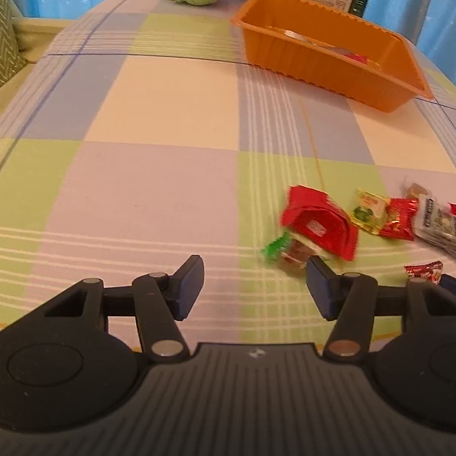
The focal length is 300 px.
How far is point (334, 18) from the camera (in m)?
0.453
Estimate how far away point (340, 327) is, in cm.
6.9
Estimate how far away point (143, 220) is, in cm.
20.9
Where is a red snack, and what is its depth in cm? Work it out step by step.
Position in the image: (310, 214)
Opposite edges: (288, 201), (357, 239)
Size in pixels = √((357 - 288)² + (239 - 201)²) = 79 px
Real size ≈ 6.2 cm
Depth = focal length × real size / size in pixels = 300 × 6.2 / 79 = 23.5 cm
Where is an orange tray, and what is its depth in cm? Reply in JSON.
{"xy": [391, 78], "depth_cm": 32.4}
